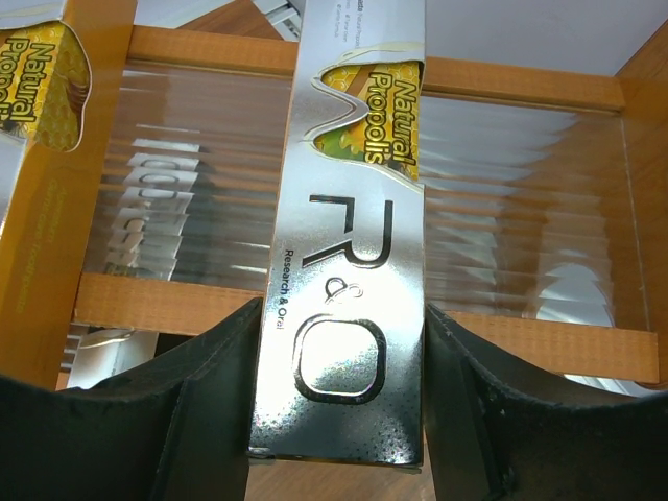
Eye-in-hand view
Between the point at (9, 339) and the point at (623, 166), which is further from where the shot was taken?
the point at (623, 166)
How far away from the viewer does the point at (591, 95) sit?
approximately 7.6 inches
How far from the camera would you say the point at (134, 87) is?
approximately 7.3 inches
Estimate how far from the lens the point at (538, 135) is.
approximately 7.6 inches
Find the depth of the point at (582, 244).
approximately 7.1 inches
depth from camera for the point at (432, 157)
approximately 7.5 inches
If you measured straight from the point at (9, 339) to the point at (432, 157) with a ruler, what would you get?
approximately 6.8 inches
